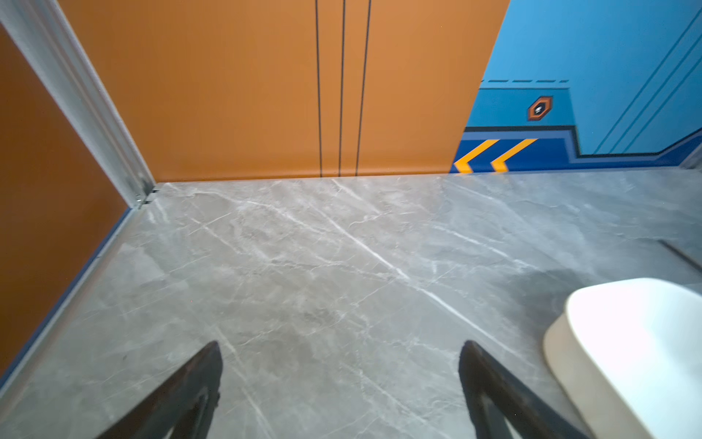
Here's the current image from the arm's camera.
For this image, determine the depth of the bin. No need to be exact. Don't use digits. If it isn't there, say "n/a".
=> twenty-three centimetres
